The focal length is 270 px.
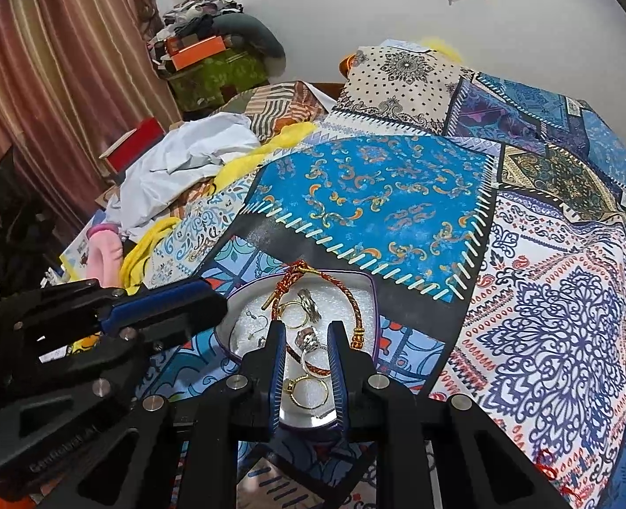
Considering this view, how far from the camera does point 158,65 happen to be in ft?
3.686

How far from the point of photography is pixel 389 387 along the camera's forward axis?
7.3 cm

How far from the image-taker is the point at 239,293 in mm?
167

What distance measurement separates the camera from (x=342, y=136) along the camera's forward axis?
457mm

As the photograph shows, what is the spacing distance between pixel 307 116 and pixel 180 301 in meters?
0.870

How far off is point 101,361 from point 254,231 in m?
0.173

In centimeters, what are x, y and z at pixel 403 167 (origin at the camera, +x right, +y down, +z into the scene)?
(9.4, -9.0, 26.1)

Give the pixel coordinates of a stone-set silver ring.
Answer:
(309, 342)

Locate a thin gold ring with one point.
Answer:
(292,318)

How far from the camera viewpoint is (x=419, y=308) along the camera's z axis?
176mm

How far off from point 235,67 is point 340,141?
1375 millimetres

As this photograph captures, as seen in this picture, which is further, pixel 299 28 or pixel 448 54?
pixel 299 28

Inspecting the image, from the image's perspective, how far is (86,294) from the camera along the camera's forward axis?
0.104 m

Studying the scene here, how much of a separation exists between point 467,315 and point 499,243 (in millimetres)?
75

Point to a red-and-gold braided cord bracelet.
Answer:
(346,287)

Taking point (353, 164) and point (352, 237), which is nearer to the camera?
point (352, 237)

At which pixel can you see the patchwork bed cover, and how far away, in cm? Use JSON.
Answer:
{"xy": [399, 183], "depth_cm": 24.0}

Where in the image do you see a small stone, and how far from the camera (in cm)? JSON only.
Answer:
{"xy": [307, 388], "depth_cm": 13.3}

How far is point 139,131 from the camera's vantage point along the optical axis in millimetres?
857

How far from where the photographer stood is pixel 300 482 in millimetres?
101

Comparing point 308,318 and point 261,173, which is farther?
point 261,173

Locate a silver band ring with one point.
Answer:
(310,302)

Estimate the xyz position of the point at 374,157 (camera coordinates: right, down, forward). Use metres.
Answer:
(0.064, -0.101, 0.268)
